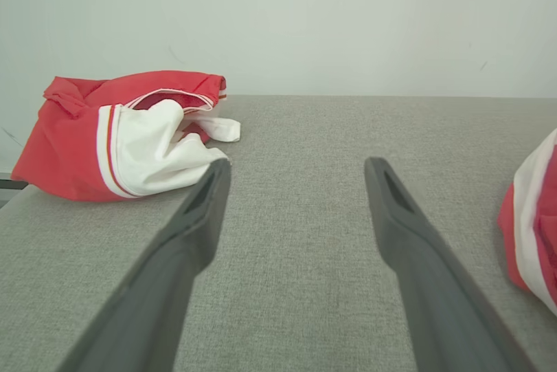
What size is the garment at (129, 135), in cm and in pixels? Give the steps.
Real size ≈ 20.0 cm
Opposite edges: (27, 142), (239, 129)
Apparent size = √((239 - 27)² + (142 - 129)²) = 212 px
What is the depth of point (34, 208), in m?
0.309
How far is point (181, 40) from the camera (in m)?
0.648
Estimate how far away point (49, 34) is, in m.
0.669
